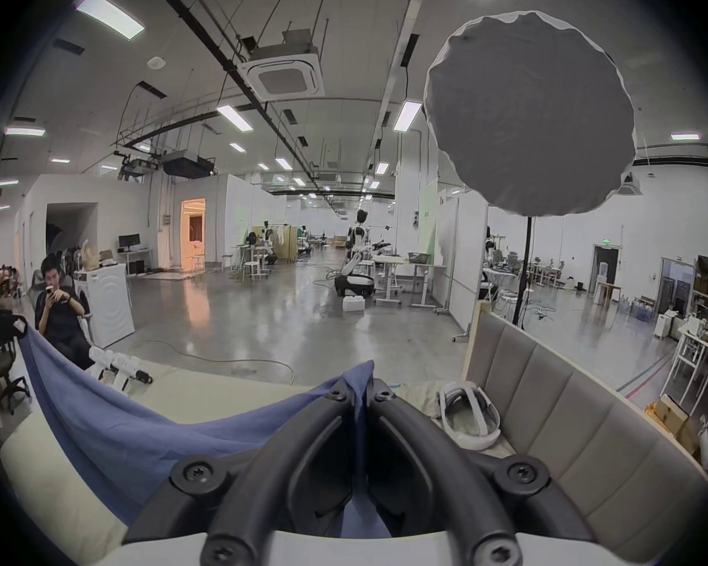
**From this vantage point, how far off is the point at (231, 282) (m)? Tell me briefly.**
Approximately 4.86m.

**distance from the point at (249, 205) to the point at (173, 229) (m)? Tell me briefly.**
~2.72m

**Which one is closer to the lens, the point at (249, 205) or the point at (491, 413), in this image? Tell me briefly.**
Closer: the point at (491, 413)

**For this image, is the camera closer to the point at (388, 425) or not, when compared with the point at (173, 229)? (yes/no)**
yes

